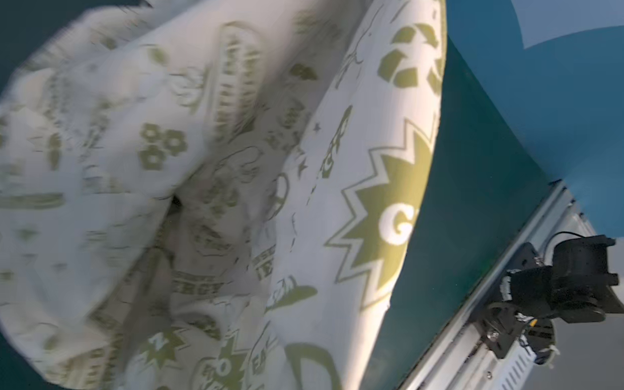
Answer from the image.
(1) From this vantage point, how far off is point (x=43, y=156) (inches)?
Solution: I'd say 9.6 inches.
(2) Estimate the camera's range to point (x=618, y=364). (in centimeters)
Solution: It's 59.4 centimeters away.
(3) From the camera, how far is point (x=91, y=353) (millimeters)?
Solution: Point (x=91, y=353) sits about 250 millimeters away.
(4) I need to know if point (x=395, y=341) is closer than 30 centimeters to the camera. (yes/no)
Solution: no
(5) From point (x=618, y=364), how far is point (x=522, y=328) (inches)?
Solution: My estimate is 11.8 inches.
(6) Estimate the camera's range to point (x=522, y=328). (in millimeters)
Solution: 480 millimeters, roughly.
